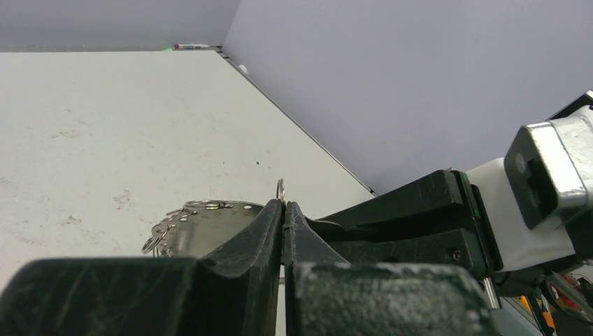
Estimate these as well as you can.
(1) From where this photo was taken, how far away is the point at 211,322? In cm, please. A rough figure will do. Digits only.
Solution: 4
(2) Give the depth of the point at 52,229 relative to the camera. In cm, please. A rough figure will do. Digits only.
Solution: 37
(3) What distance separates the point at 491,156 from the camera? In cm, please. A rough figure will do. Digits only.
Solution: 70
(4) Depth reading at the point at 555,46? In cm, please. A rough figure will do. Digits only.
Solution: 59
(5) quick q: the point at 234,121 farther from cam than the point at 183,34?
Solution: No
